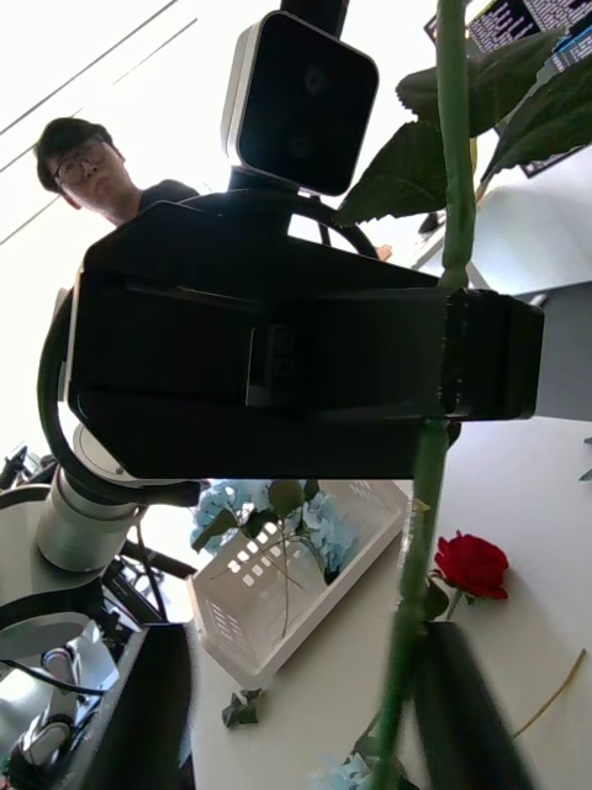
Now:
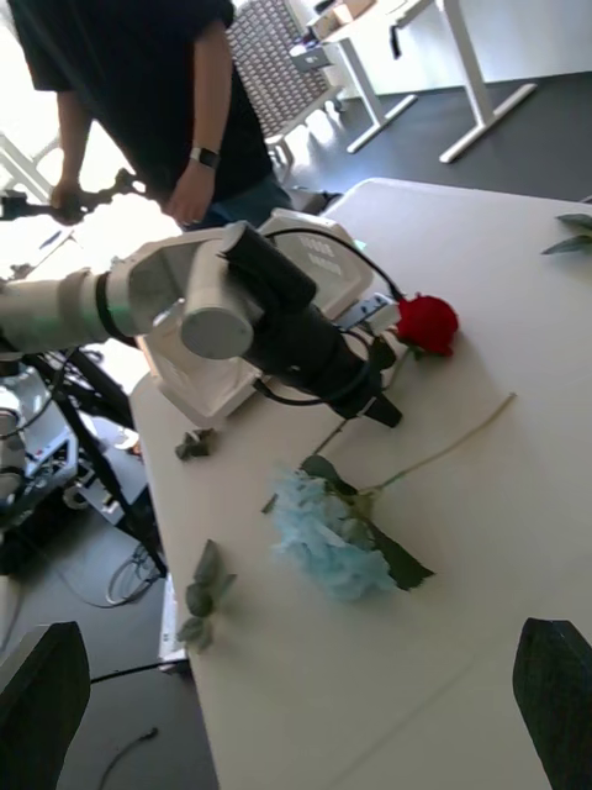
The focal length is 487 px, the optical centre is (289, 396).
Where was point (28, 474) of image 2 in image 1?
[77, 722]
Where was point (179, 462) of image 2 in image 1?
[225, 731]
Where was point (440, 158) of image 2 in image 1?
hidden
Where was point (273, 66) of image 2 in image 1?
hidden
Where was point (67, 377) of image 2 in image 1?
[119, 621]
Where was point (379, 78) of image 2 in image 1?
hidden
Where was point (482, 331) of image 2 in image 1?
[535, 568]
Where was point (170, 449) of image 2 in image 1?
[218, 714]
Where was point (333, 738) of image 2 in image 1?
out of view
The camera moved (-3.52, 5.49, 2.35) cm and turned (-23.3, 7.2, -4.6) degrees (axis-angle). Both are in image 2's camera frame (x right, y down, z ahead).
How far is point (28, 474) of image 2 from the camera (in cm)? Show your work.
In image 1: (77, 722)
Lens distortion: small
With the camera's turn undone = (77, 722) rotated by (23.3, -7.2, 4.6) degrees = (24, 480)
Disparity in y = 480 - 474 = 6 px, too small to triangulate
Estimated depth: about 257.1 cm
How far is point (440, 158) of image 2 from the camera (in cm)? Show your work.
In image 1: hidden, so can't triangulate
Estimated depth: about 250.9 cm
